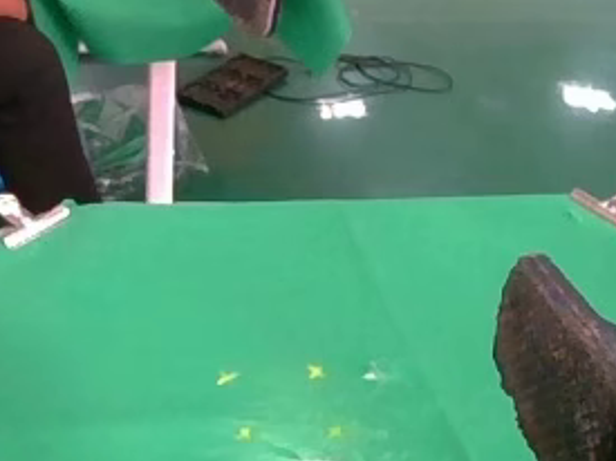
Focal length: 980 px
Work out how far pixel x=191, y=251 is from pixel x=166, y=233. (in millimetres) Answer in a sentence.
The vector from pixel x=191, y=251 to pixel x=166, y=233 has a length of 33 millimetres.
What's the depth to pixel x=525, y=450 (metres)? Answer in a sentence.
Pixel x=525, y=450 sits 0.686 metres from the camera.
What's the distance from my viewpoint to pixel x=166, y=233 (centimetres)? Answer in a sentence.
In camera coordinates, pixel x=166, y=233 has a depth of 84.9 centimetres.
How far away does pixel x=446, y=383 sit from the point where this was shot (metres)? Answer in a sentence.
The depth of pixel x=446, y=383 is 0.732 metres.
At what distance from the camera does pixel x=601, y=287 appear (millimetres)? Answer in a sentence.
The z-distance from the camera to pixel x=601, y=287 is 854 millimetres.
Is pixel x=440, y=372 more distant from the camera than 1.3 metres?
no
